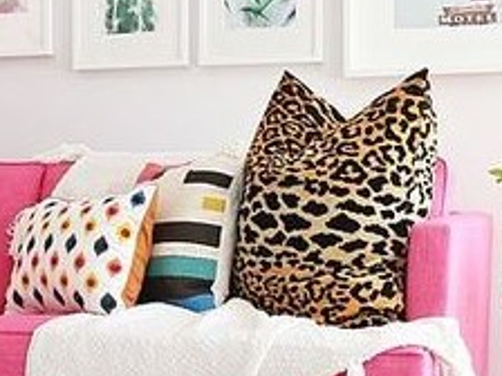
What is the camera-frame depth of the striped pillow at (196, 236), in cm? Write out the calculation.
Edge pixels: (206, 162), (187, 309)
Physical size across the line of sight ≈ 35.3 cm
Size in pixels = √((206 − 187)² + (309 − 162)²) = 148 px
Focal length ≈ 1430 px
Depth = focal length × physical size ÷ size in pixels = 1430 × 35.3 ÷ 148 = 341.1 cm
